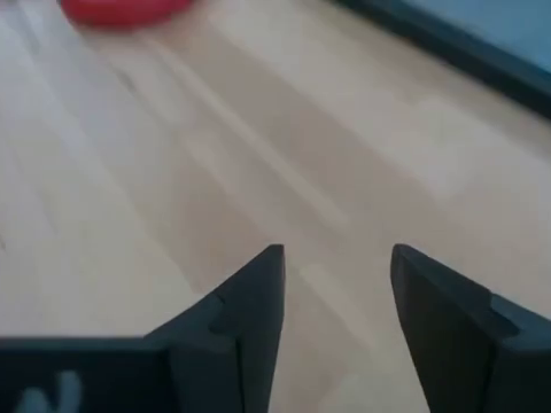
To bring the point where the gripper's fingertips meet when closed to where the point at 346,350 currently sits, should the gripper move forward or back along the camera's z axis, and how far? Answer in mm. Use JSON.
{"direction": "forward", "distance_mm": 78}

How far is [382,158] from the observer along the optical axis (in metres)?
0.254

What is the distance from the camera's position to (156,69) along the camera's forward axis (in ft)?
1.081

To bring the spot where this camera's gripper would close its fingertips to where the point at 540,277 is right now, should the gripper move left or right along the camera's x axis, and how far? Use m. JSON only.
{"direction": "right", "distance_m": 0.131}

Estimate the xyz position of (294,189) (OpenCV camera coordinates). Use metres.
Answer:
(0.013, -0.011, 0.245)

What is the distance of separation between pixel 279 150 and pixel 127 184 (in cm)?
10.6

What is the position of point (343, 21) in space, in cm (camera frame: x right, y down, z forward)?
(6.6, -17.8, 35.3)

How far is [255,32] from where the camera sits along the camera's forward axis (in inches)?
13.87

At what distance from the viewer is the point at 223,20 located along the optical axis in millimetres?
368

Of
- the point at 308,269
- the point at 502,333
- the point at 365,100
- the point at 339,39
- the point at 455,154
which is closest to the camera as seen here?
the point at 502,333

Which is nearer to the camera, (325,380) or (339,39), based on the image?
(325,380)

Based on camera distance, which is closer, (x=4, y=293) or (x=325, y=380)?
(x=325, y=380)

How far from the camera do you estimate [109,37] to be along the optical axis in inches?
14.34

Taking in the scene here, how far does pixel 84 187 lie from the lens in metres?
0.259

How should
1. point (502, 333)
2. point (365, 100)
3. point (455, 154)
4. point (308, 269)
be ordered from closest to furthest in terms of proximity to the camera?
point (502, 333) → point (308, 269) → point (455, 154) → point (365, 100)

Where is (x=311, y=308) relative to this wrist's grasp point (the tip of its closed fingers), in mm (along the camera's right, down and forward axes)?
(2, 36, 91)

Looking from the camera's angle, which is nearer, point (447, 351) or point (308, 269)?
point (447, 351)

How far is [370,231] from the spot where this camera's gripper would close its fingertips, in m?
0.121

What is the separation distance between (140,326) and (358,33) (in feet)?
0.991

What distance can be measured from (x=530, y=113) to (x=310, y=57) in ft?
0.596

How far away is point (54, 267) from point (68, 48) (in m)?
0.233

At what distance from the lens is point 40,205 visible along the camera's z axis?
25.3cm

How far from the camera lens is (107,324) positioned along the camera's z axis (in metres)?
0.204

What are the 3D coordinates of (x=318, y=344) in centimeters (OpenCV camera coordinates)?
(2.2, 7.1, 18.8)

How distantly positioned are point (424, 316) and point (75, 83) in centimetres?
34.4

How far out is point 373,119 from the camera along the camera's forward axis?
0.904ft

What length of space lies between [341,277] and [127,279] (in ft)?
0.400
